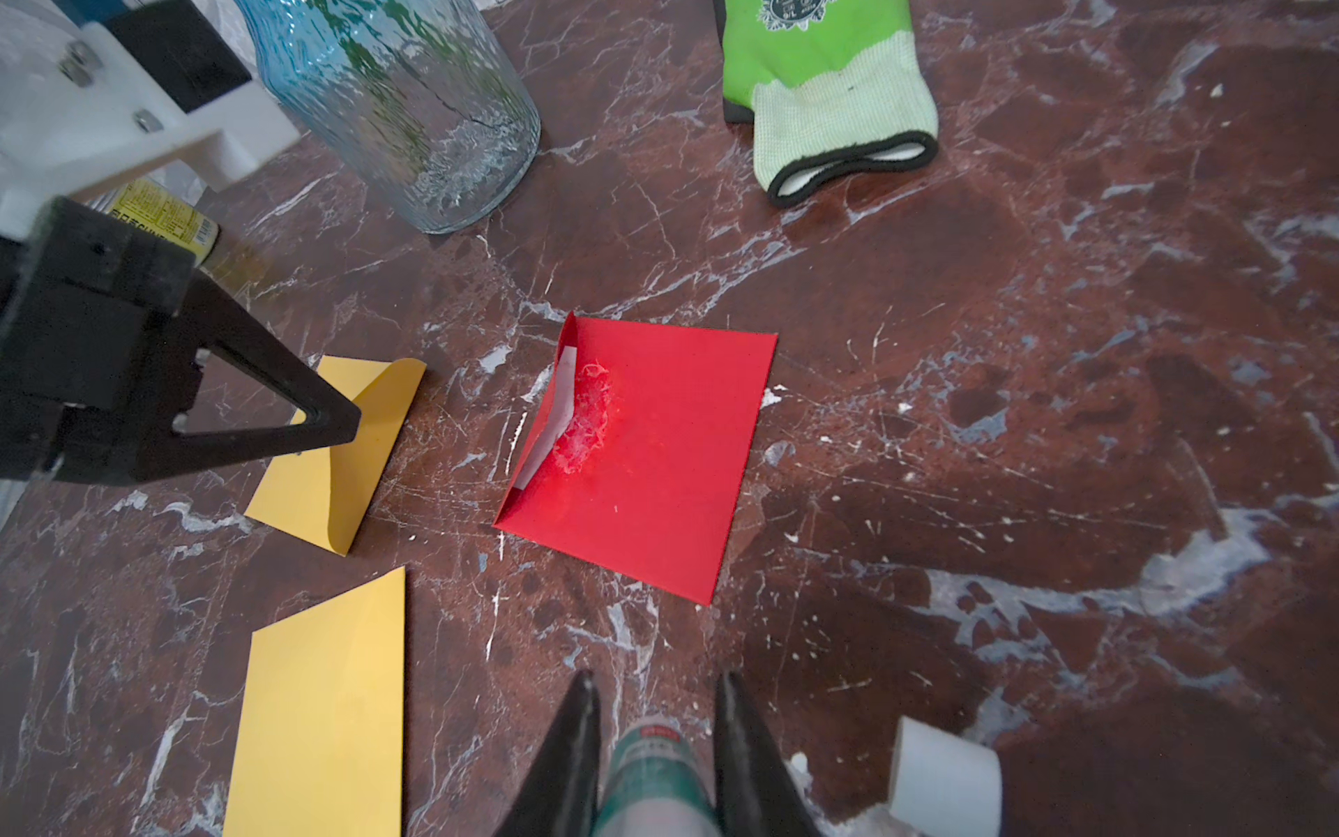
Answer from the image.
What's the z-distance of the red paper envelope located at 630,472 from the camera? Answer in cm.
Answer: The depth at the red paper envelope located at 630,472 is 20.8 cm.
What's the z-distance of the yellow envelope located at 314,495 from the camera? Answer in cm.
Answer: The depth at the yellow envelope located at 314,495 is 28.2 cm.
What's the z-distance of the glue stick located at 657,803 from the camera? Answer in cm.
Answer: The depth at the glue stick located at 657,803 is 6.4 cm.
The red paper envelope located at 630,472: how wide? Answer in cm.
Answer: A gripper closing on the red paper envelope located at 630,472 needs an opening of about 9.9 cm.
